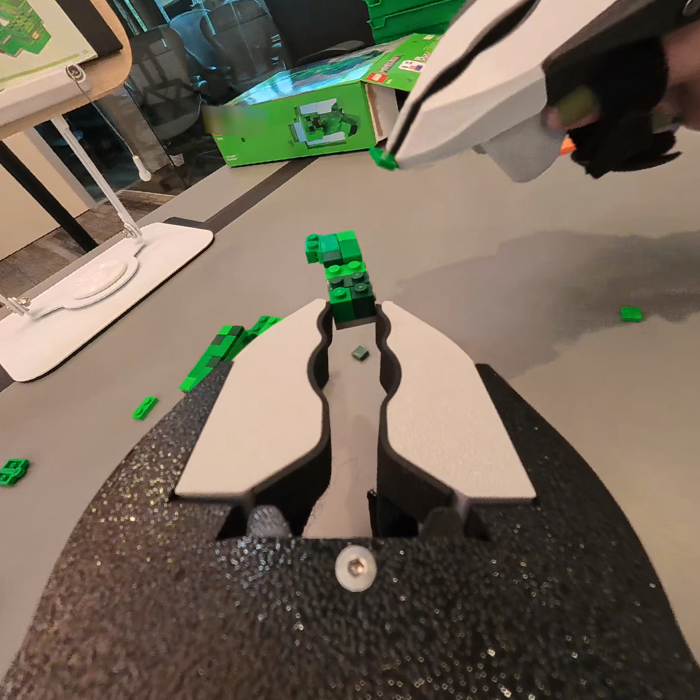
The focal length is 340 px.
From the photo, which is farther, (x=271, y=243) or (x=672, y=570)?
(x=271, y=243)

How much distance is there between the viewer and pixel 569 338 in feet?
0.604

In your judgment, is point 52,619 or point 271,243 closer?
point 52,619

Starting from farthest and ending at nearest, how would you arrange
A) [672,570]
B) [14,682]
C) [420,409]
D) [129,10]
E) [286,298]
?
1. [129,10]
2. [286,298]
3. [672,570]
4. [420,409]
5. [14,682]

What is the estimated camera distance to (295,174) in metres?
0.450

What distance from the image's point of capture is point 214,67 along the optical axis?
2.909 meters

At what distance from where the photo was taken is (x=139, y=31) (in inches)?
157.41

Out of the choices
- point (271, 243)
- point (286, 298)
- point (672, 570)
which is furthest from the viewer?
point (271, 243)

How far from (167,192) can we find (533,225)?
3239 millimetres

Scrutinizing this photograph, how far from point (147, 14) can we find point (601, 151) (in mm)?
6237

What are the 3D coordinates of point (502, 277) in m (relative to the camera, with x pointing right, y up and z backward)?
(0.102, 0.050, -0.226)

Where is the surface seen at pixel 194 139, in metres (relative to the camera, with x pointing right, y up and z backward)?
(-1.245, 1.690, -2.642)

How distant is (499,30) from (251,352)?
151 millimetres

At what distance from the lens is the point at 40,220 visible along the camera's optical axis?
9.355 feet

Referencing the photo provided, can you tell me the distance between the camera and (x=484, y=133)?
0.121 meters

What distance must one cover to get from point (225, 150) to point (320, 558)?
60.8 cm

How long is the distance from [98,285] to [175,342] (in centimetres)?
15.8

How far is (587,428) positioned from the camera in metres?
0.154

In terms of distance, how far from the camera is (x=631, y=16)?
90mm

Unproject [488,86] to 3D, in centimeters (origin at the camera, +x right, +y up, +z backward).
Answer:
(4.7, 9.0, -11.1)

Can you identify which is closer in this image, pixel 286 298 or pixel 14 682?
pixel 14 682

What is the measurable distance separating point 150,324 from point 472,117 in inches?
11.64

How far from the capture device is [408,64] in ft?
1.303
